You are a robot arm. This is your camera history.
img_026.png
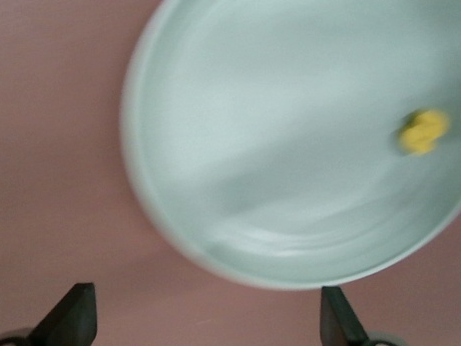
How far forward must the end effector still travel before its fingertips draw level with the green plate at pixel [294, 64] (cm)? 5.5 centimetres
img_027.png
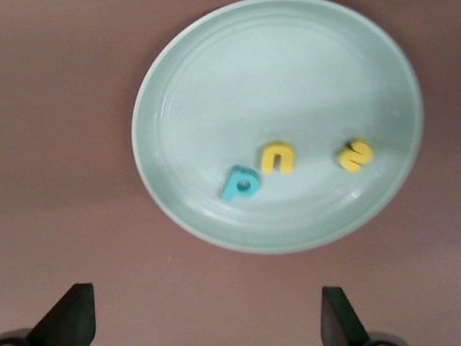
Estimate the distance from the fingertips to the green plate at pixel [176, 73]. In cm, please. 15.0 centimetres
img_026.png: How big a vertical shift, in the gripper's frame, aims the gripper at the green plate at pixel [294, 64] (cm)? Up by 10.2 centimetres
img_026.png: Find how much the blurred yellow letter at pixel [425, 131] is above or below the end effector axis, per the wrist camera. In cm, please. Up by 6.5 centimetres
